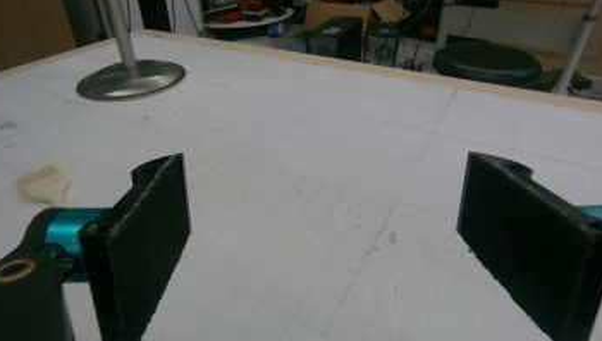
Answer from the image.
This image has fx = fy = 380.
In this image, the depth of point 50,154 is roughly 35.8 centimetres.
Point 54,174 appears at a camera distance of 32.7 centimetres.
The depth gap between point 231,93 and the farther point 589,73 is 166.3 centimetres.
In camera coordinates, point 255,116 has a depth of 42.0 centimetres.
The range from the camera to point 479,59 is 116.9 centimetres.
